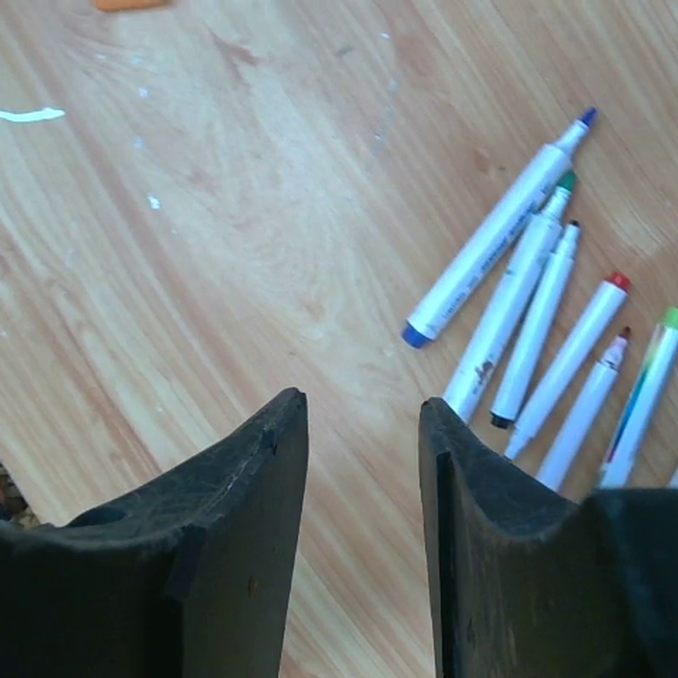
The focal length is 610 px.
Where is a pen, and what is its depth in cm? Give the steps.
Location: (504, 222)
Edges: (410, 343), (594, 109)
Size in pixels = √((594 − 410)² + (343 − 109)²) = 298 px
Real size ≈ 11.2 cm
Distance = focal length × real size ÷ size in pixels = 610 × 11.2 ÷ 298 = 22.9 cm
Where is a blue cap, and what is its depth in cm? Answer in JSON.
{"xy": [414, 338], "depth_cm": 23.9}
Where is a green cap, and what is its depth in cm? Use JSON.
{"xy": [675, 321], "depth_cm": 22.5}
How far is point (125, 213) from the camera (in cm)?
26.5
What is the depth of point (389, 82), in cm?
24.2
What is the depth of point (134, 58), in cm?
25.8
